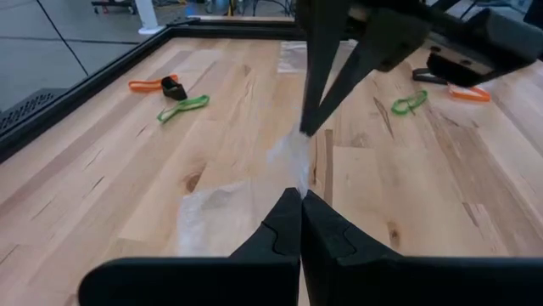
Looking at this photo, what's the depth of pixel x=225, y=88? Around 427 mm
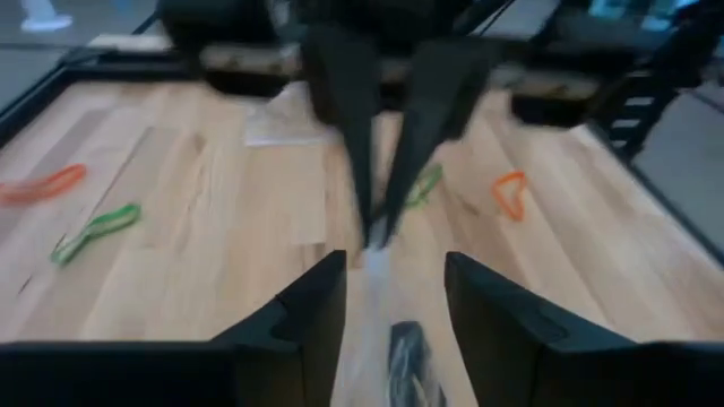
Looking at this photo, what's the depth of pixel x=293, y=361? Around 55 mm
